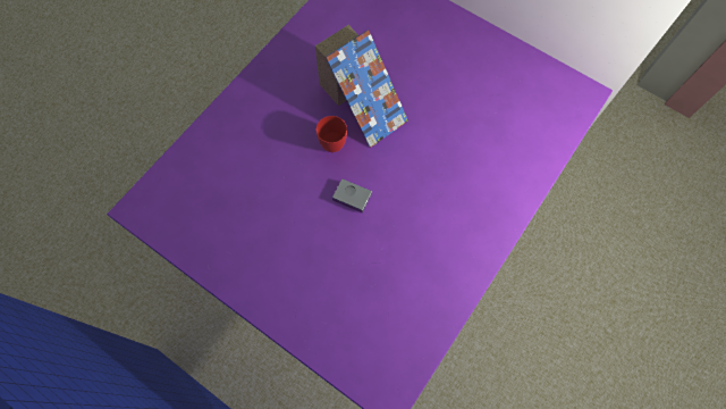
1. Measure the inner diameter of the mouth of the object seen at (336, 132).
approximately 5.7 cm
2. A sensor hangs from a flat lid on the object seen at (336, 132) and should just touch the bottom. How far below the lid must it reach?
approximately 5.2 cm
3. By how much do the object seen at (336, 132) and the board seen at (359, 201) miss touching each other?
approximately 6.1 cm
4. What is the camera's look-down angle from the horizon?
approximately 69°
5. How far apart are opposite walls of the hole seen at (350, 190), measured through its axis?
approximately 2.2 cm
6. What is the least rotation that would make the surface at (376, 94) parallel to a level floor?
approximately 49°
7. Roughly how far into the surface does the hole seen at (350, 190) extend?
approximately 0.5 cm
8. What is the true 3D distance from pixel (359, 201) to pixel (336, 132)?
approximately 16.3 cm
